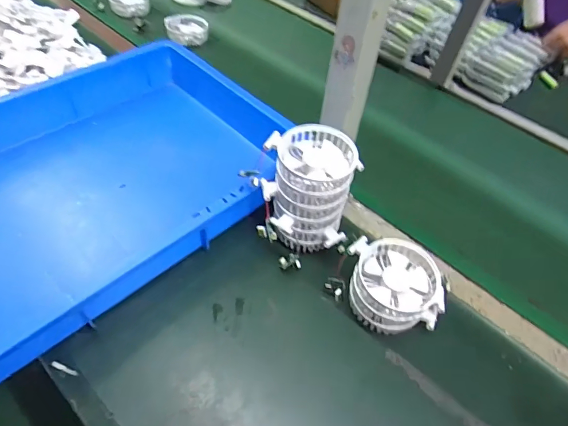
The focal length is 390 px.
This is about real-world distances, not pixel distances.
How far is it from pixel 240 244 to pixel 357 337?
19.2 cm

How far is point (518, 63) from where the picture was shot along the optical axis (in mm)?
783

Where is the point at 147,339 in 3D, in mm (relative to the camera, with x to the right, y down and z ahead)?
(-155, 144, 443)

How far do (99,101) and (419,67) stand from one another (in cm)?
63.4

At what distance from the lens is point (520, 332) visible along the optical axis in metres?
0.476

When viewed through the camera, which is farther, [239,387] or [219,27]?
[219,27]

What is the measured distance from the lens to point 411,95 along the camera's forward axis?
2.828 feet

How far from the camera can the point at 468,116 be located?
783mm

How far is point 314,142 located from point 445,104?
47.8cm

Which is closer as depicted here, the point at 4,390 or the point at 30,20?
the point at 30,20

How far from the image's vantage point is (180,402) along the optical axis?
1.342 feet

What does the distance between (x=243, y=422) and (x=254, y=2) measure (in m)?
0.954

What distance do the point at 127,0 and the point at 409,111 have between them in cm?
69.2

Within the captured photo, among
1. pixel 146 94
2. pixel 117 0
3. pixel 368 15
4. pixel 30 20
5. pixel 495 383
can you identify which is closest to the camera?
pixel 368 15

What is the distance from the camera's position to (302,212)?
1.530 ft

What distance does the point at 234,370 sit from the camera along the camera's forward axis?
0.430m

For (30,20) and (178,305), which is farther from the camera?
(30,20)

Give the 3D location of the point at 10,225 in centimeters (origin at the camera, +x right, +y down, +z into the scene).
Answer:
(-36.1, 1.7, 51.5)

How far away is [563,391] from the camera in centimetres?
42.0

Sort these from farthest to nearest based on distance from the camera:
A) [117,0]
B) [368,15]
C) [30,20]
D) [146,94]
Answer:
[117,0] > [30,20] > [146,94] > [368,15]

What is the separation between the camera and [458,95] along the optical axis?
0.793 m

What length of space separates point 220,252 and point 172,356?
0.468ft

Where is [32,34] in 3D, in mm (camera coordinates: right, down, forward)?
(-491, -348, 762)
